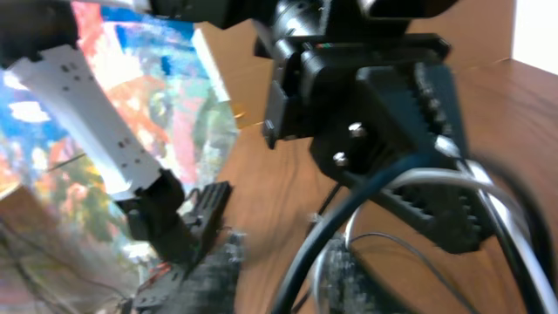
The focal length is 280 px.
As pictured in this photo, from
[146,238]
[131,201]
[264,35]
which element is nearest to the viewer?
[264,35]

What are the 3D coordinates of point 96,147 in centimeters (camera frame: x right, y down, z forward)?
(-21.9, -0.9, 34.2)

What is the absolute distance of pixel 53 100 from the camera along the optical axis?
1.023 ft

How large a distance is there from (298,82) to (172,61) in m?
0.88

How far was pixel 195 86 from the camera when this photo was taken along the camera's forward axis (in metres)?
0.94

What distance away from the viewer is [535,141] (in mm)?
459

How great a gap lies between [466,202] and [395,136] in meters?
0.04

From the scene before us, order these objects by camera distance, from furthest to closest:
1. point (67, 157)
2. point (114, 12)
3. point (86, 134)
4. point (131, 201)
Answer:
point (67, 157)
point (114, 12)
point (131, 201)
point (86, 134)

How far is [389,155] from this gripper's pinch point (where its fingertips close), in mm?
70

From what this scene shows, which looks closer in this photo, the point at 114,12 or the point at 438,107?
the point at 438,107

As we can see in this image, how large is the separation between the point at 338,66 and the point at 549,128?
565 millimetres

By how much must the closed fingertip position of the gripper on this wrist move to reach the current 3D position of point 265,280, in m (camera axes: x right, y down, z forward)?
(-0.015, 0.143, 0.306)

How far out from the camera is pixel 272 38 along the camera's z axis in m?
0.19

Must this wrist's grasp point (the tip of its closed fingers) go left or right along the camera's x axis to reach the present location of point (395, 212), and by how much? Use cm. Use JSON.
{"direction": "right", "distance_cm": 5.6}

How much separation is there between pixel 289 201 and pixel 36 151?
3.962ft

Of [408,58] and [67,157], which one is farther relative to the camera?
[67,157]

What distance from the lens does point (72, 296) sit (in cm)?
162.4

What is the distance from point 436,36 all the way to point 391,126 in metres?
0.08

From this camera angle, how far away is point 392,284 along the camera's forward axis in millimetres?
335

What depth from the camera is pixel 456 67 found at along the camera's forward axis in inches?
31.07

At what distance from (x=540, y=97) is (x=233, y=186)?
662mm

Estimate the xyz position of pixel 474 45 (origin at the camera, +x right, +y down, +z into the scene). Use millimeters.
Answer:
(534, -295, 753)

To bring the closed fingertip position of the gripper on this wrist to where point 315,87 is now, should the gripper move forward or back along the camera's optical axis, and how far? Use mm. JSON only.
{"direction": "forward", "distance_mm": 27}

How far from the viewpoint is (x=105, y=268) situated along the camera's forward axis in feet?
4.93

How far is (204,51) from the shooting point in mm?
869

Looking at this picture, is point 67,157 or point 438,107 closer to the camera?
point 438,107

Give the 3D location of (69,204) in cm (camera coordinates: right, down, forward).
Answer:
(-95.9, 22.8, 129.9)
